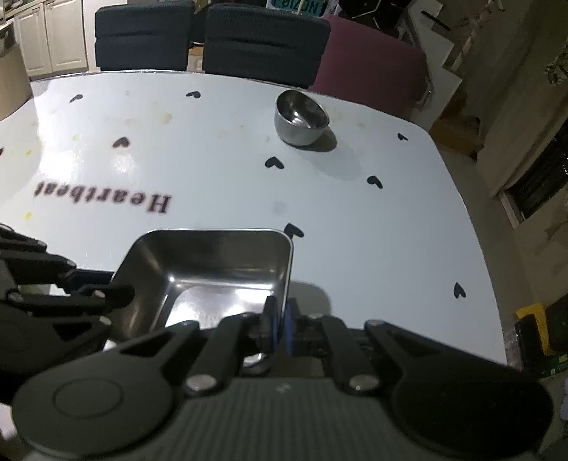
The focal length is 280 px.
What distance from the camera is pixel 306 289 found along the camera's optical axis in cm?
29.4

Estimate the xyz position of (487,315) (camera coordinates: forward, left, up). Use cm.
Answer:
(33.3, -32.3, -13.1)

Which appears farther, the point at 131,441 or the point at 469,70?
the point at 469,70

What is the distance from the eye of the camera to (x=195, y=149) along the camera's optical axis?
14.66 inches

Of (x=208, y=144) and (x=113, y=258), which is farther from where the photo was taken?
(x=208, y=144)

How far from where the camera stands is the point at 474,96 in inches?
76.96

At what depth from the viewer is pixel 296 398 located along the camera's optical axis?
5.2 centimetres

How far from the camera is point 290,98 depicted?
0.44 m

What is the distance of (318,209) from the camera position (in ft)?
1.19

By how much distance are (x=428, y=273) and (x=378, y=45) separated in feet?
5.51

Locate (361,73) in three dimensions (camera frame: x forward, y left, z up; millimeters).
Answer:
(1555, -508, 1046)

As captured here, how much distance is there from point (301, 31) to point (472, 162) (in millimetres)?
2391

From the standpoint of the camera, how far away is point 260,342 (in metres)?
0.10

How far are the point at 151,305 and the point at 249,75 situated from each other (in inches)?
33.54

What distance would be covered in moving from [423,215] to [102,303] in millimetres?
443

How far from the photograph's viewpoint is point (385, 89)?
167.4 centimetres

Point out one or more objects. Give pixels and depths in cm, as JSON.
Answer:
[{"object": "bowl", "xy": [301, 117], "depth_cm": 45.8}]
